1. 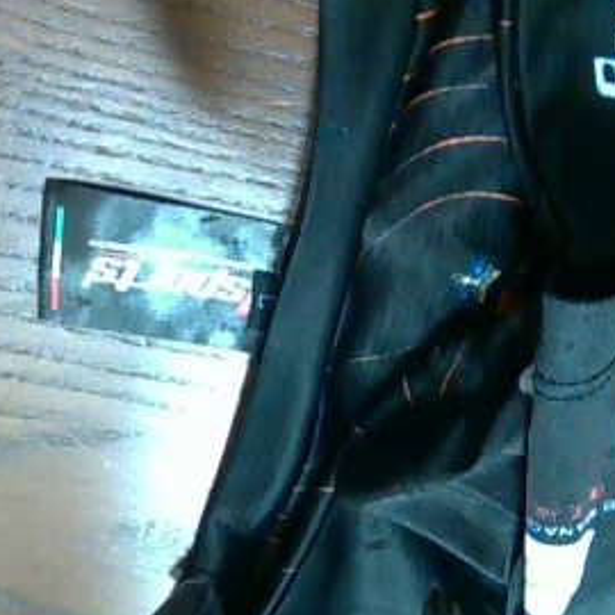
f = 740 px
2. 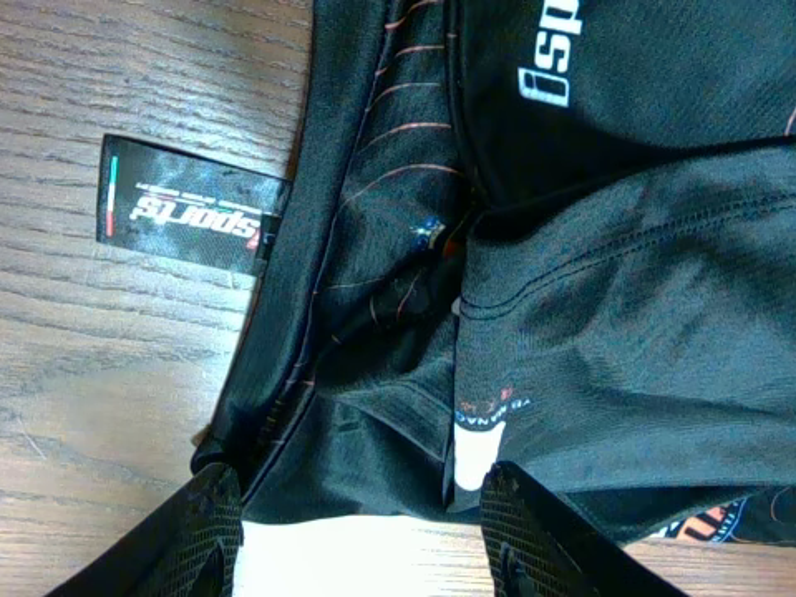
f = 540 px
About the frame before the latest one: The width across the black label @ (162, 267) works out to 1.7 inches.
